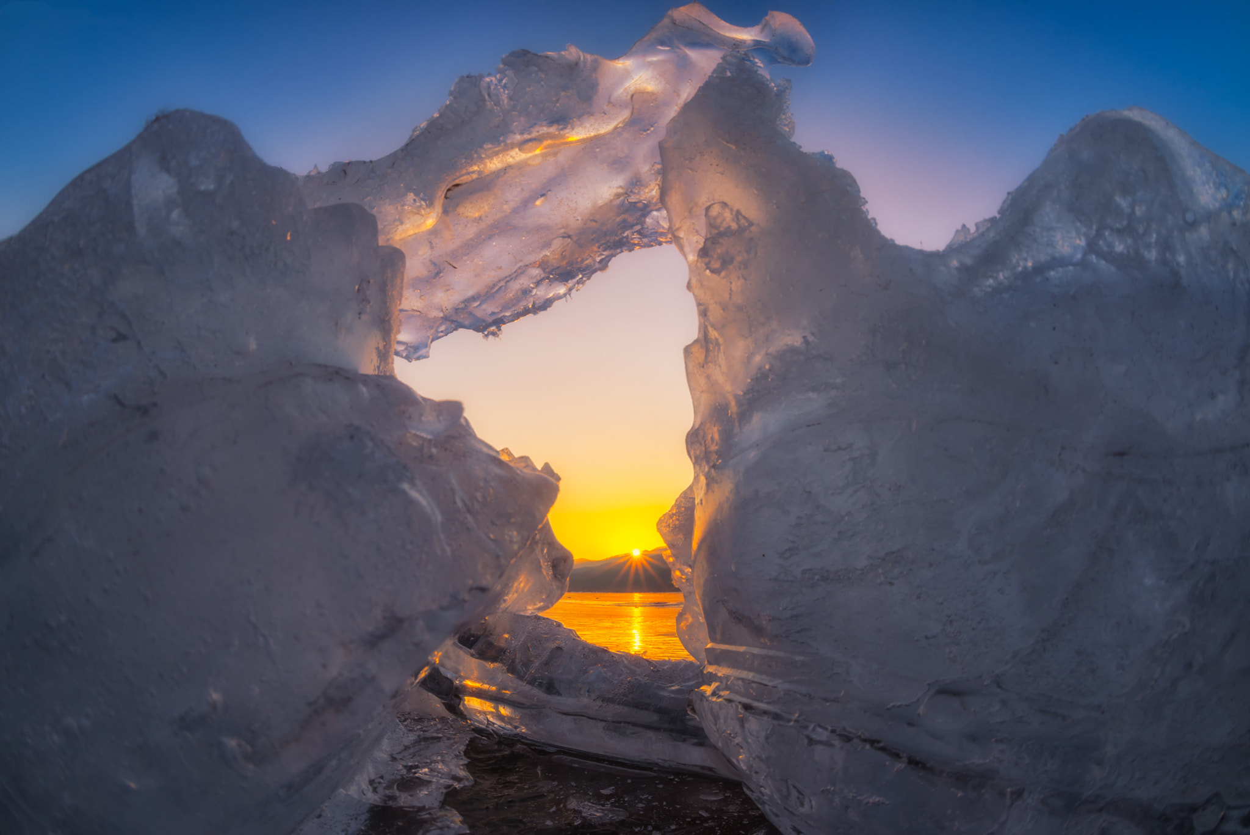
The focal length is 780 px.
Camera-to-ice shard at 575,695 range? about 0.969 metres
